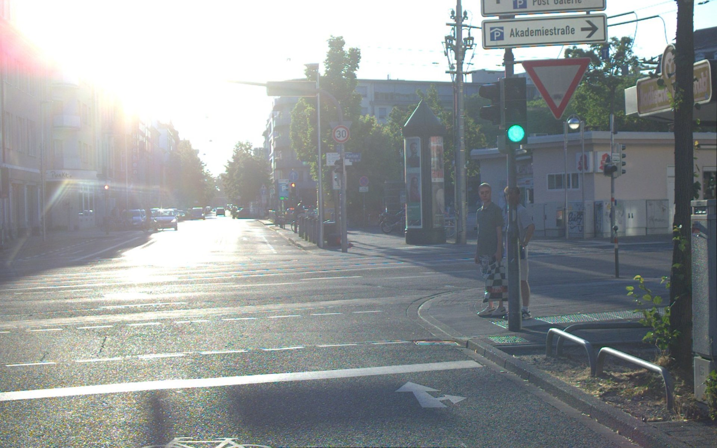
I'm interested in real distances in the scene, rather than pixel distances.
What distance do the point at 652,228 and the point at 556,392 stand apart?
40.1 meters

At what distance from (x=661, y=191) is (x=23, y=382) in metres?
42.0

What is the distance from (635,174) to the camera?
4975 cm

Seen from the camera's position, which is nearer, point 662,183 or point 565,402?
point 565,402

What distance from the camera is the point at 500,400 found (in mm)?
10386

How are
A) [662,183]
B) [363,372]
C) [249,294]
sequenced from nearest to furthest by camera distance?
[363,372] → [249,294] → [662,183]

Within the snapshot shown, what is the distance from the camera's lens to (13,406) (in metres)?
9.96

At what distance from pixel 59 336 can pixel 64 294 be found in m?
7.08

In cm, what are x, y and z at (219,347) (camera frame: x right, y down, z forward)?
(-155, 144, 1442)

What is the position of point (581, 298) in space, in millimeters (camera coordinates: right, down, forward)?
(3508, 1214, 19910)

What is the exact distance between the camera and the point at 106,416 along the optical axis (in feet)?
30.9

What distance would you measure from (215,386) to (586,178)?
1609 inches

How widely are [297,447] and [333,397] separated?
2297 mm

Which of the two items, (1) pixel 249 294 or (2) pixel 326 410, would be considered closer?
(2) pixel 326 410

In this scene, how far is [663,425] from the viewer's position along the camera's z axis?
29.3 ft

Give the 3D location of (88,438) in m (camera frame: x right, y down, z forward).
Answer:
(-1.80, 1.46, 8.60)

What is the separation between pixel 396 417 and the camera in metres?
9.52

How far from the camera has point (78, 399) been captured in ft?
33.6

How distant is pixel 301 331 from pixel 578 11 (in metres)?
5.21

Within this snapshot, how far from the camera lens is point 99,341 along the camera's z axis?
49.6 ft

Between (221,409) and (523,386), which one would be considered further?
(523,386)

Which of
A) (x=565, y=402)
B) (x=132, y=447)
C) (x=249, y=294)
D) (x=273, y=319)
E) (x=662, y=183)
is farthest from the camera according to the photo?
(x=662, y=183)

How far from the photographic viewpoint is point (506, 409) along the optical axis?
986 centimetres
